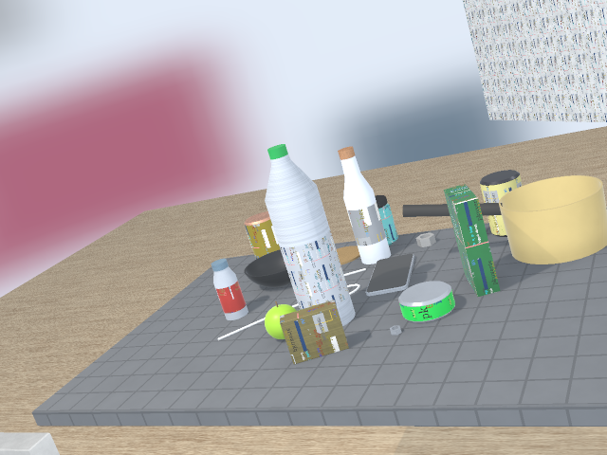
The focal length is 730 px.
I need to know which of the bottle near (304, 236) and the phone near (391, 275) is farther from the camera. the phone
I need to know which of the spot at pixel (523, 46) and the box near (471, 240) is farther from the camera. the spot at pixel (523, 46)
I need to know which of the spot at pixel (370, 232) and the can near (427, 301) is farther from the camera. the spot at pixel (370, 232)
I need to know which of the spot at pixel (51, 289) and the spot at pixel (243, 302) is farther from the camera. the spot at pixel (51, 289)
